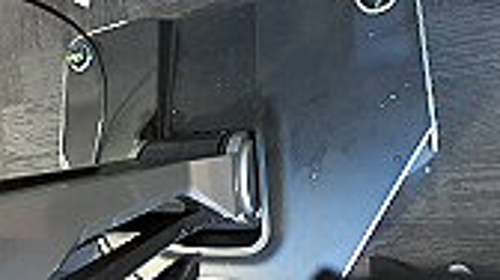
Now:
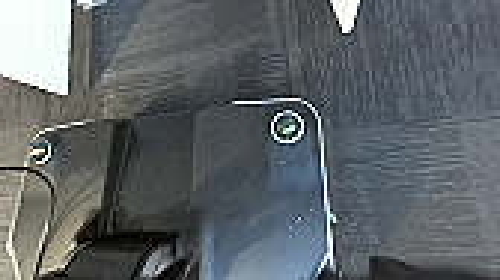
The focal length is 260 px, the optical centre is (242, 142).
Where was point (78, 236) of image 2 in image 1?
[139, 134]
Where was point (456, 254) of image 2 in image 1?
out of view
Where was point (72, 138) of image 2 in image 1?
[112, 41]
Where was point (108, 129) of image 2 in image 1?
[153, 26]
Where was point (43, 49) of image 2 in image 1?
out of view
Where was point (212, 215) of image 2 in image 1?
[287, 103]
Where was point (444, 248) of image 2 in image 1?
out of view
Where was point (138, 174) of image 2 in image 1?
[191, 74]
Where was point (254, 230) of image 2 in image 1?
[338, 113]
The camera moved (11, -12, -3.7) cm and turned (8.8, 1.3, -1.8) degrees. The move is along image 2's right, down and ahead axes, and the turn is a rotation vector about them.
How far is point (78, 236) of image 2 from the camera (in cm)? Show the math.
Same point in image 1: (139, 134)
Lens distortion: small
Corrected for the turn = (139, 134) rotated by (-8.8, -1.3, 1.8) degrees = (131, 171)
Parallax in y = 171 - 236 = -65 px
Pixels from centre = 171 - 142 = 29 px
Depth = (focal length * move down - pixels from centre * move ahead) / parallax = (260 * (-12) - 29 * (-3.7)) / (-65) = (-3120 - (-107.3)) / (-65) = -3012.7 / (-65) = 46.3 cm
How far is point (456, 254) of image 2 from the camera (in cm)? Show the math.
Same point in image 1: out of view, so can't triangulate
Depth by eye ~ 56.5 cm
